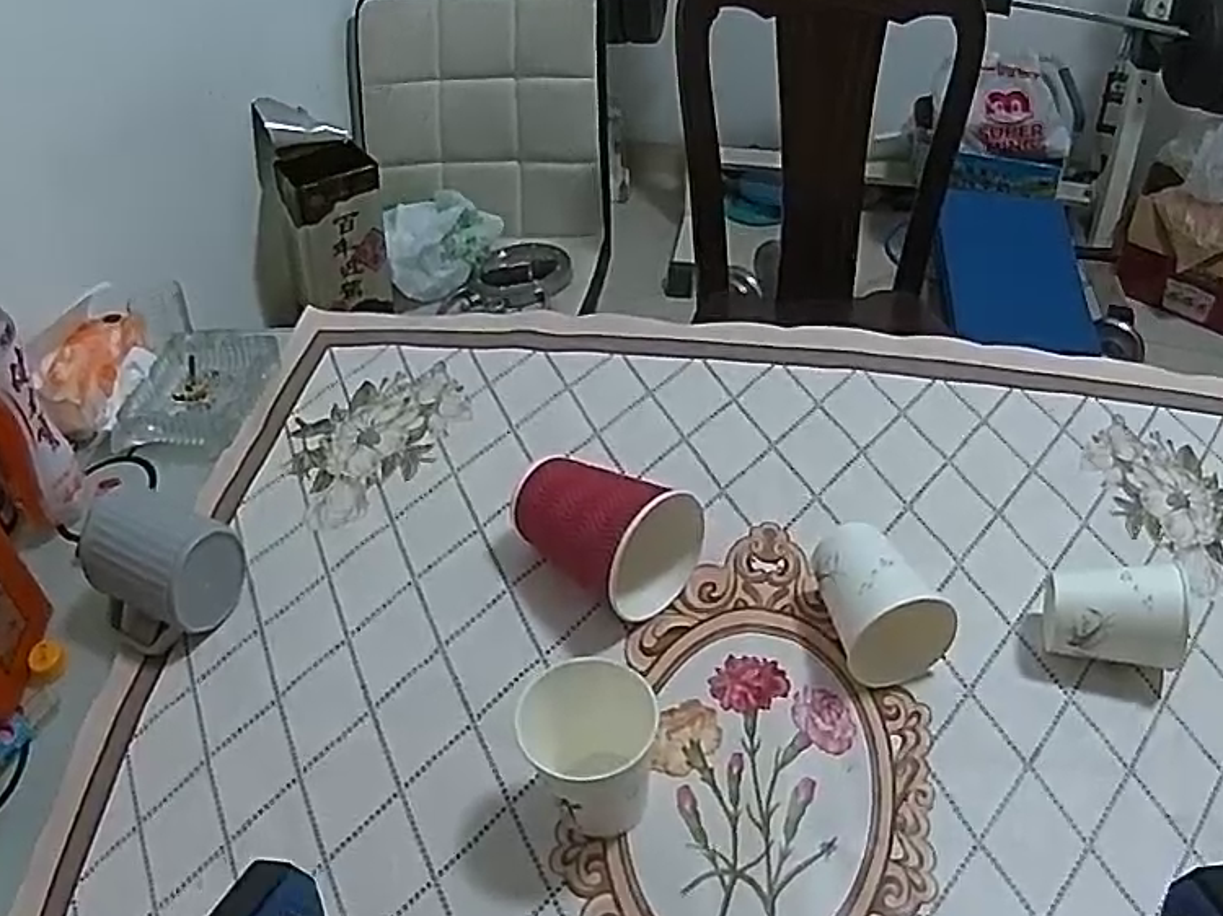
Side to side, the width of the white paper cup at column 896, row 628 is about 6.1 centimetres.
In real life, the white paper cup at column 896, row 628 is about 10.5 centimetres long.
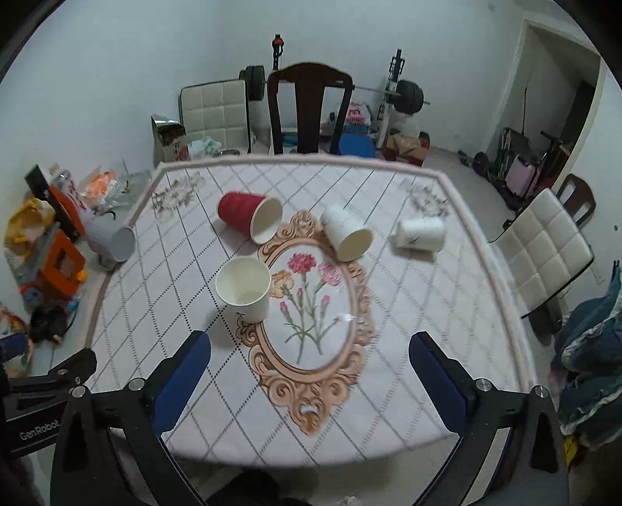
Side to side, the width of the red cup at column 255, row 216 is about 7.7 centimetres.
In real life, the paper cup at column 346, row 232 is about 10.6 centimetres long.
